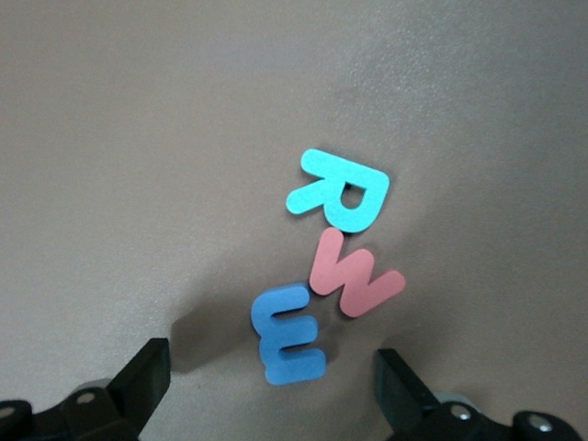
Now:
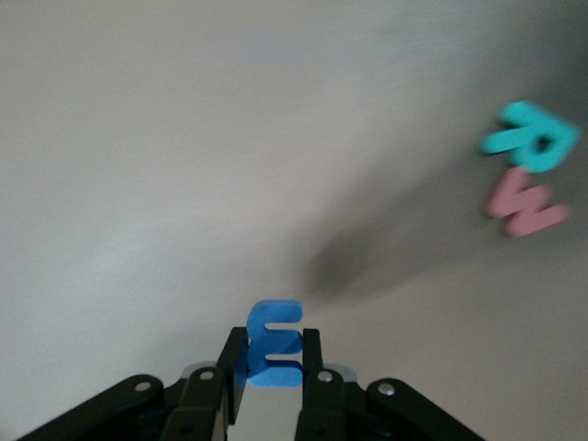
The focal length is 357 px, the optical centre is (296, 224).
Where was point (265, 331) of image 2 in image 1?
moved
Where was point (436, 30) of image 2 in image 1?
[214, 85]
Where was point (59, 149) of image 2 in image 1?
out of view
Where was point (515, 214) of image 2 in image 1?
[344, 287]
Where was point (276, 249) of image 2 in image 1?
[79, 362]
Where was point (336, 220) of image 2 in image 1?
[142, 319]
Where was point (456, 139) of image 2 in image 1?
[260, 202]
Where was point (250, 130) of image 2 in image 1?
[33, 224]
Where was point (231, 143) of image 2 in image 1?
[15, 241]
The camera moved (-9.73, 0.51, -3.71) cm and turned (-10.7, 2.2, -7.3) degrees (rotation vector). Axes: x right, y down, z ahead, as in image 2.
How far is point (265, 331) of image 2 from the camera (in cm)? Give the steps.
Match in image 1: it moved, so can't triangulate
Depth ≈ 14.5 cm
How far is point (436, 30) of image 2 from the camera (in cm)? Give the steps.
Match in image 1: (214, 85)
Lens distortion: small
Without the rotation = (214, 85) rotated by (10.7, -2.2, 7.3) degrees = (215, -12)
Disparity in x = 215 − 436 = -221 px
Pixels from centre = 215 − 296 = -81 px
Depth = (focal length × move right − pixels from centre × move ahead) ÷ disparity = (357 × (-9.73) − (-81) × (-3.71)) ÷ (-221) = (-3473.61 − 300.51) ÷ (-221) = -3774.12 ÷ (-221) = 17.1 cm
